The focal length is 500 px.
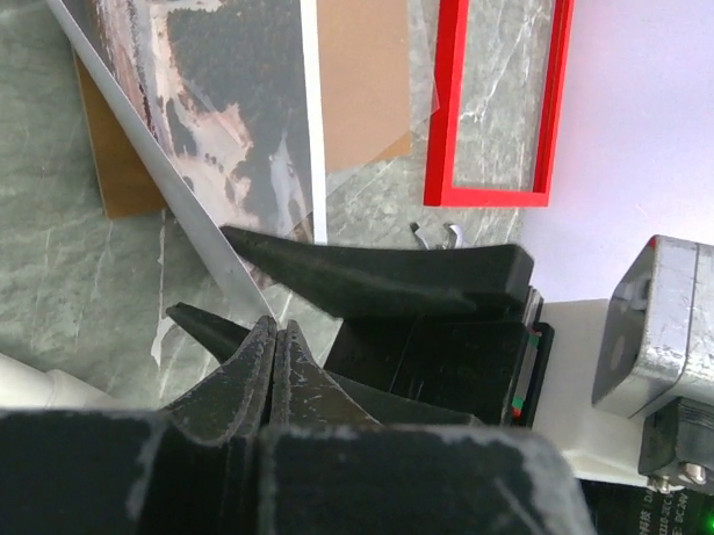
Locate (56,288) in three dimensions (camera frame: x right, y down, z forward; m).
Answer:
(-0.157, 0.011, 0.245)

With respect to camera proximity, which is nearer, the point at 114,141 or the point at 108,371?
the point at 114,141

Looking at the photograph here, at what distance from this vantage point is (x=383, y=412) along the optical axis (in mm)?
164

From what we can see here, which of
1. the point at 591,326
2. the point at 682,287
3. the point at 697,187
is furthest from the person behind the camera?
the point at 697,187

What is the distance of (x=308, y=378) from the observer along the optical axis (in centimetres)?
9.6

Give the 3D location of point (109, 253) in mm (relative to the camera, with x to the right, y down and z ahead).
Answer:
(-138, -8, 265)

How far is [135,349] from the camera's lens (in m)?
0.288

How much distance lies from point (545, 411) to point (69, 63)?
261 mm

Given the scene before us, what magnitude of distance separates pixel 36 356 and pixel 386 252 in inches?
7.46

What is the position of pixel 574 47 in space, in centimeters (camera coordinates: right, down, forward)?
(31.1, -31.9, 75.9)

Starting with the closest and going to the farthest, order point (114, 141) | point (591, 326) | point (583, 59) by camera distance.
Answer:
point (591, 326), point (114, 141), point (583, 59)

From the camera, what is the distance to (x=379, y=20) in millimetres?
417

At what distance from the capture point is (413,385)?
0.192 meters

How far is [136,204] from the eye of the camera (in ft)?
0.890

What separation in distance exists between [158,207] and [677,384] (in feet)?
0.834

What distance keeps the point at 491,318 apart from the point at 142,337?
8.15 inches

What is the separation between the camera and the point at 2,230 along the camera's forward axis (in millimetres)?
221

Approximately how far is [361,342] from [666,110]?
2.173 feet

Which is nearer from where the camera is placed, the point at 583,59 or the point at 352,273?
the point at 352,273

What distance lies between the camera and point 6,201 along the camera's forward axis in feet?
0.722

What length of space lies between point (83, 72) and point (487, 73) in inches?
18.83

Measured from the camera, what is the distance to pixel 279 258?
7.93 inches

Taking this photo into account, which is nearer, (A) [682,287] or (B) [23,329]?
(A) [682,287]
